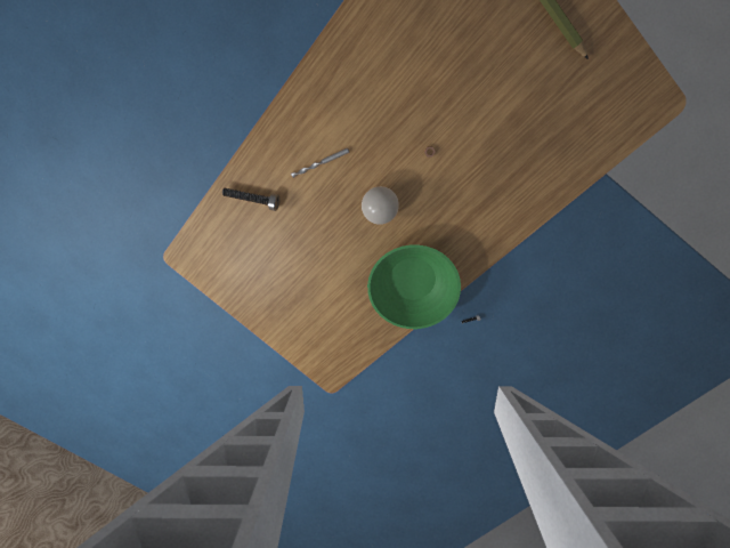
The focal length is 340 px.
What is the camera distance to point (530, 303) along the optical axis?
407 mm

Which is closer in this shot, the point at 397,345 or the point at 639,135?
the point at 639,135

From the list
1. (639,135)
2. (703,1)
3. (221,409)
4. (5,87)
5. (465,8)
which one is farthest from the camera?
(703,1)

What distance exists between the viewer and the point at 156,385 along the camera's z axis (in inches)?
20.59

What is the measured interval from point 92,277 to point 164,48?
312 mm

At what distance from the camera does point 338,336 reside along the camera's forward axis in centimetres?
45.0

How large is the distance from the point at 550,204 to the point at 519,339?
171mm

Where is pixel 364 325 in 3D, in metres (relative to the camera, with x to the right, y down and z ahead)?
(-0.001, 0.068, 0.440)

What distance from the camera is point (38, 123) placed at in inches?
15.27

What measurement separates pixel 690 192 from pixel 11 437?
1.817 m

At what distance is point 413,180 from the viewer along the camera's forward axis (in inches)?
14.37

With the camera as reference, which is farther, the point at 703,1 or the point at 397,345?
the point at 703,1

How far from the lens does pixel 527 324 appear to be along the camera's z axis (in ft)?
1.371

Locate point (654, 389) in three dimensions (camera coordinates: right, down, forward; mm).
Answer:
(373, 149, 434)

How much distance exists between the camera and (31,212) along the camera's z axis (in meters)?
0.432

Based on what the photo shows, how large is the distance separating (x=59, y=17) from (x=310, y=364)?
0.474 m

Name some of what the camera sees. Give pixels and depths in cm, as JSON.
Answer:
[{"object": "pencil", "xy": [565, 26], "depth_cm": 29.4}, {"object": "bowl", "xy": [414, 287], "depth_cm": 40.8}, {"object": "bolt", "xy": [253, 198], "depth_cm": 37.8}, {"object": "ball", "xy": [380, 204], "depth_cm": 33.9}]

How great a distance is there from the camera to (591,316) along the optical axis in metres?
0.405
